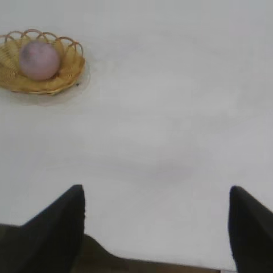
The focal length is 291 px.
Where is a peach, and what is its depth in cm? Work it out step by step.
Location: (39, 59)
Endpoints: (39, 39), (39, 80)
Size in pixels = 80 − 39 = 41 px
True size ≈ 6.5 cm
Distance = focal length × true size / size in pixels = 291 × 6.5 / 41 = 46.1 cm
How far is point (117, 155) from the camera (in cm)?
41.7
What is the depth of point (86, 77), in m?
0.50
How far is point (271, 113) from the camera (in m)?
0.45
